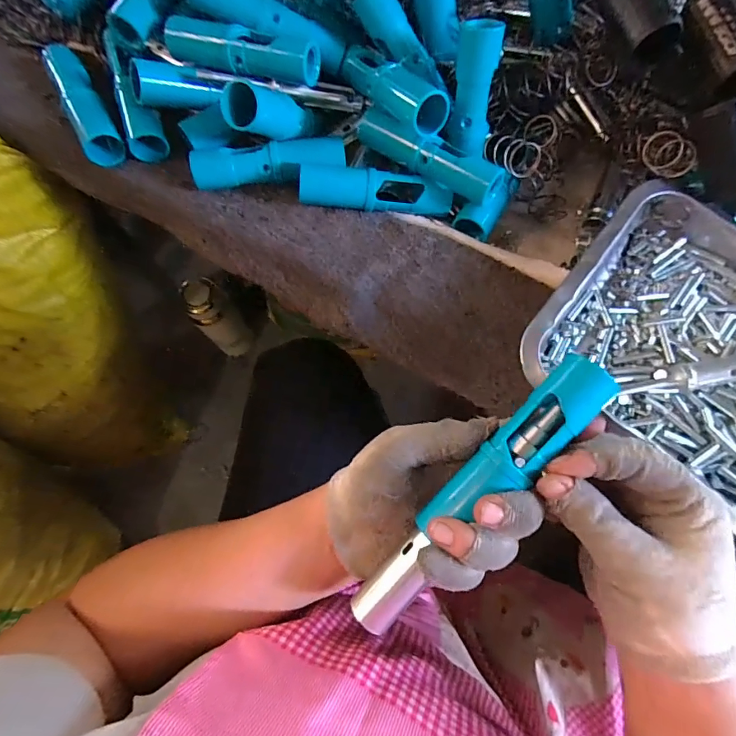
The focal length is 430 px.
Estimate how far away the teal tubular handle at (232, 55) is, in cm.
33.0
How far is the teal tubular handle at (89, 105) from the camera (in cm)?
36.1
